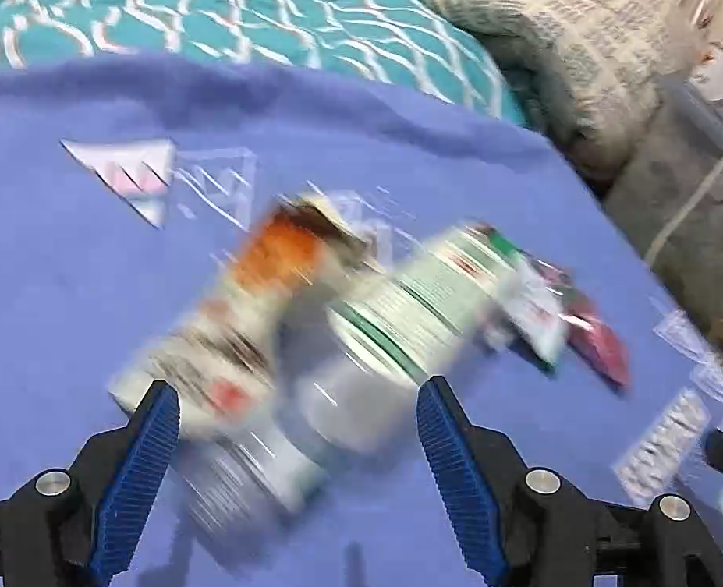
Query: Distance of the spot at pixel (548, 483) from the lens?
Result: In camera coordinates, the spot at pixel (548, 483) has a depth of 7.5 centimetres.
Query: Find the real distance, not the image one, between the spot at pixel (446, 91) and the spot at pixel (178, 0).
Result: The spot at pixel (446, 91) and the spot at pixel (178, 0) are 42.3 centimetres apart.
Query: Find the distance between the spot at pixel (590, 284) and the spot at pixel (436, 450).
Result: The straight-line distance between the spot at pixel (590, 284) and the spot at pixel (436, 450) is 36.6 centimetres.
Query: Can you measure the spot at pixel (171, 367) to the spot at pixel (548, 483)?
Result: The segment joining the spot at pixel (171, 367) and the spot at pixel (548, 483) has a length of 15.4 centimetres.
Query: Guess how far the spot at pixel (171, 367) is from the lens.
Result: The camera sees the spot at pixel (171, 367) at a depth of 18.2 centimetres.
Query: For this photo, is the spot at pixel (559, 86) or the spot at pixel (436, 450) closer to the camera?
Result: Of the spot at pixel (559, 86) and the spot at pixel (436, 450), the one in front from the camera's view is the spot at pixel (436, 450).
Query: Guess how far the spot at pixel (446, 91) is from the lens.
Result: The camera's distance to the spot at pixel (446, 91) comes out to 60.2 centimetres.
